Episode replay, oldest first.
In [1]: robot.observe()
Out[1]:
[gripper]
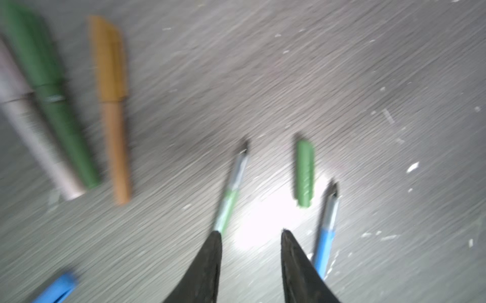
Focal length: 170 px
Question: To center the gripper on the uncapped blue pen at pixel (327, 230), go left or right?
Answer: right

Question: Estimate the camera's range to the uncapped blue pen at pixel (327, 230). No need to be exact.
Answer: 16 centimetres

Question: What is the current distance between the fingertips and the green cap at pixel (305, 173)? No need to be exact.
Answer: 8 centimetres

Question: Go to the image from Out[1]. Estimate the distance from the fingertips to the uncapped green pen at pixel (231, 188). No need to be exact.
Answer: 7 centimetres

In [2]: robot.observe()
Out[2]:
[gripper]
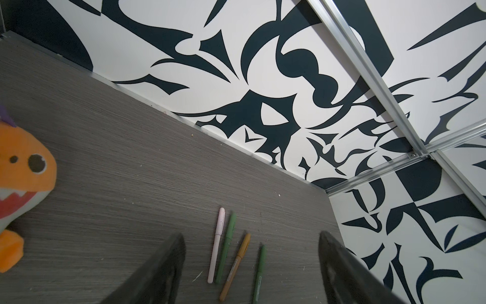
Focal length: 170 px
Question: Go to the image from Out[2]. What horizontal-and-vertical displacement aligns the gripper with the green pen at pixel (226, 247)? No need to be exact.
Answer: left: 5 centimetres, then down: 27 centimetres

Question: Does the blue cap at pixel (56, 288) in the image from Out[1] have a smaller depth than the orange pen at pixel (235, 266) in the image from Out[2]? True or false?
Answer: true

